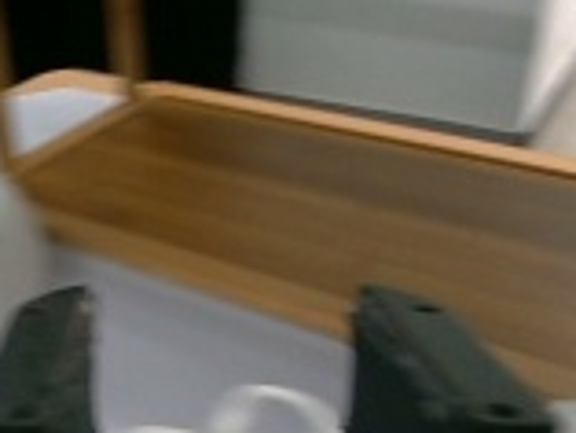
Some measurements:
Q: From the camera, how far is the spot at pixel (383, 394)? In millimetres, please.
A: 91 mm
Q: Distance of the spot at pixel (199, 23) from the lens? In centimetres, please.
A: 207.7 cm
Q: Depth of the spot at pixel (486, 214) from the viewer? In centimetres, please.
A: 48.1 cm
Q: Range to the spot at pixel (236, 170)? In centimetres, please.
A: 52.8 cm
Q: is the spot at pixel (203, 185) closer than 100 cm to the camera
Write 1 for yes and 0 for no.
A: 1
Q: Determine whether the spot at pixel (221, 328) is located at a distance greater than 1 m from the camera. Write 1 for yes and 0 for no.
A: 0
